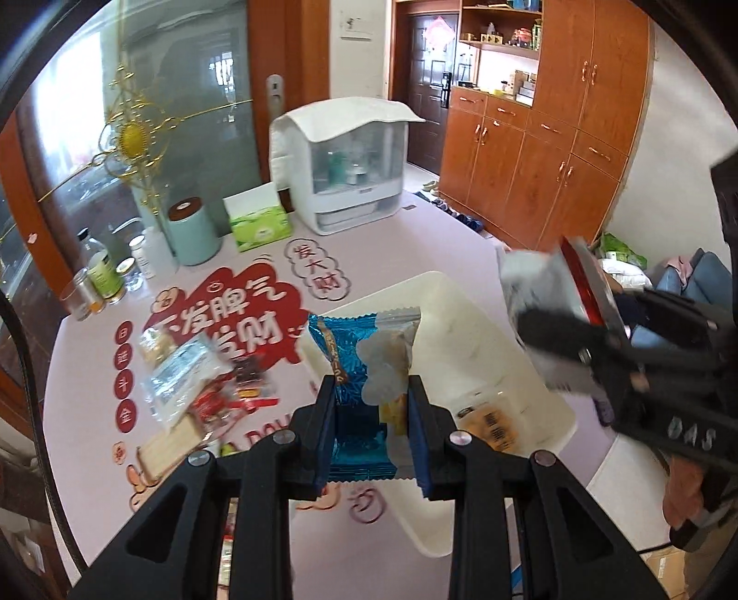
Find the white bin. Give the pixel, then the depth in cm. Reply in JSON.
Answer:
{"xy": [470, 333], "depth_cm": 40.8}

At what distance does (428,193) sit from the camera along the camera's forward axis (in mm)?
2368

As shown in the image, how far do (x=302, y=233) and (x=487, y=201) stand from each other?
1.757 metres

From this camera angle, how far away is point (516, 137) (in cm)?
141.1

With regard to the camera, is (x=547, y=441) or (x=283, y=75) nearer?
(x=547, y=441)

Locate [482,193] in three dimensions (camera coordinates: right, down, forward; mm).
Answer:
(876, -907, 1891)

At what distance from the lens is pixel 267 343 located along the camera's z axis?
0.436m

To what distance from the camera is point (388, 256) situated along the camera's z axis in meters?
0.587

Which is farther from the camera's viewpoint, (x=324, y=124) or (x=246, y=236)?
(x=246, y=236)

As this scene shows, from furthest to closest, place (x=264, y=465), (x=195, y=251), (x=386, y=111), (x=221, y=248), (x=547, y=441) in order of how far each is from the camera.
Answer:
(x=221, y=248) → (x=195, y=251) → (x=386, y=111) → (x=547, y=441) → (x=264, y=465)

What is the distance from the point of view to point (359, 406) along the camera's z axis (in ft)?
0.339

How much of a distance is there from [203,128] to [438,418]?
0.710 m

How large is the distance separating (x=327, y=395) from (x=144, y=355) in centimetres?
46.6

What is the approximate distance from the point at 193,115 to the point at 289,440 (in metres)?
0.695

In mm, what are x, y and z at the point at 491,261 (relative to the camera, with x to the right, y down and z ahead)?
(282, -118, 595)

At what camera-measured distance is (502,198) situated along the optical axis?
176.1 centimetres

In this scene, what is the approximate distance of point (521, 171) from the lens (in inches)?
59.77

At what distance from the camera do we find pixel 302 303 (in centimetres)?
49.4
